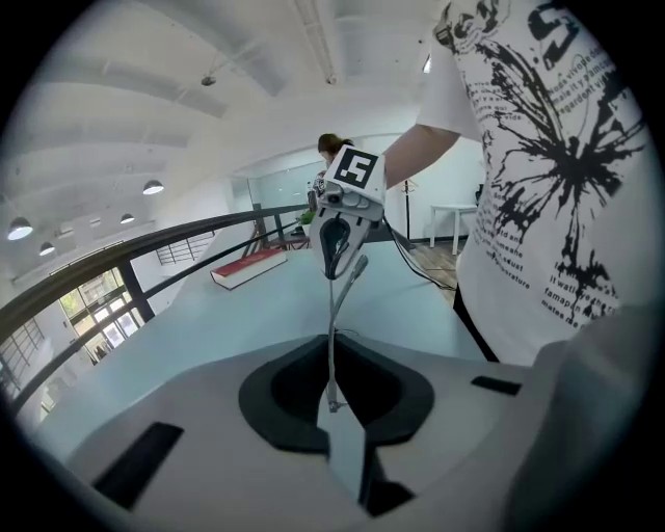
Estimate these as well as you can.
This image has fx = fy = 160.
Of the point at <213, 161> and the point at <303, 125>, which one is farther from the camera?
Answer: The point at <213, 161>.
Let me know the depth of the point at <295, 117>. (in metres)
Answer: 2.66 metres.
Give the depth of the point at <243, 167> relative to the camera. (in metres)
Answer: 3.36 metres.
0.1 metres: is the point at <360, 169> farther than that from the camera? Answer yes or no.
Answer: Yes.
Is the point at <297, 122> more distant from the camera than 1 metre? Answer yes or no.
Answer: Yes.
Q: distance between the point at <207, 283> and the point at <295, 117>, in metres?
Answer: 3.85 metres.
What's the 3D distance the point at <243, 167> to the point at <213, 161>, in metres?
Answer: 0.97 metres.
